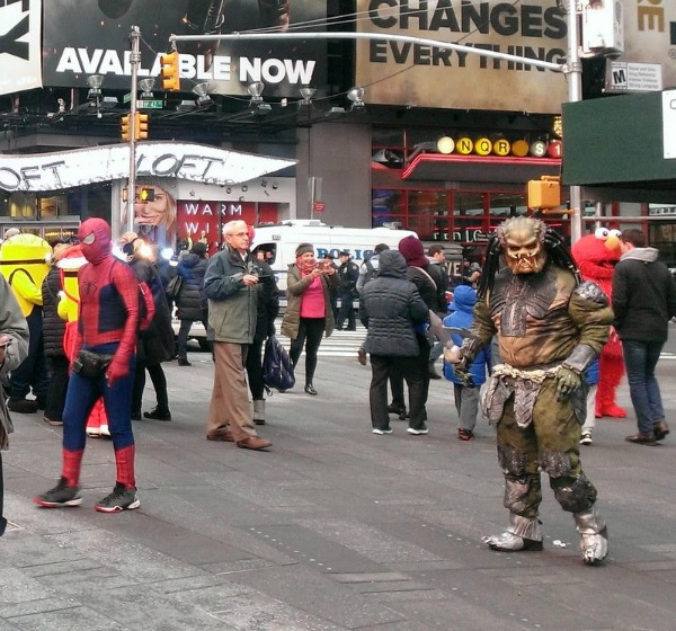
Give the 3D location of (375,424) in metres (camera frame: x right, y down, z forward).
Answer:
(0.34, 0.98, 12.07)

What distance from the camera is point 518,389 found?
7203 mm

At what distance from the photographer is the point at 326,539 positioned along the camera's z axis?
7.54m

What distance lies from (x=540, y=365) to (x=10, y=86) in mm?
34997

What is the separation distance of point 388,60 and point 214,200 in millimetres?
6980

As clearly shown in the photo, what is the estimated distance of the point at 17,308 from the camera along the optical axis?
5.62 m

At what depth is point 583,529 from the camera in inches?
283

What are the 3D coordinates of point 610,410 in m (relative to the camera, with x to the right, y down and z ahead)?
(2.82, 0.99, 13.84)

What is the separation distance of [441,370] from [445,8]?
25079mm

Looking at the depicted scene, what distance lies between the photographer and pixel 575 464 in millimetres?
7141

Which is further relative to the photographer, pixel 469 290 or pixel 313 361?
pixel 313 361

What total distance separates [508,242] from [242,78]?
1348 inches

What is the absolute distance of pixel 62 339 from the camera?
38.0 ft

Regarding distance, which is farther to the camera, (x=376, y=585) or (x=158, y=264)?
(x=158, y=264)

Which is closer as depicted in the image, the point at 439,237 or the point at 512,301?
the point at 512,301

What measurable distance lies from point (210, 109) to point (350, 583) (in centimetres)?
3526

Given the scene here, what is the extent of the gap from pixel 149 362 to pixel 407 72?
31248mm

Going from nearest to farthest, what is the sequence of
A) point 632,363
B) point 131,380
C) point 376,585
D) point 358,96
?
point 376,585 → point 131,380 → point 632,363 → point 358,96

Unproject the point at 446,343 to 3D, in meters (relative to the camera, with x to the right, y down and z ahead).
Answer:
(0.71, 0.18, 8.70)

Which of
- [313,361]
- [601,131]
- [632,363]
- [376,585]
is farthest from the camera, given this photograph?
[601,131]

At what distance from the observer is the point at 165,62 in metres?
26.2

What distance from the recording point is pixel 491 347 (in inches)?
479

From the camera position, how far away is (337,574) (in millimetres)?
6723
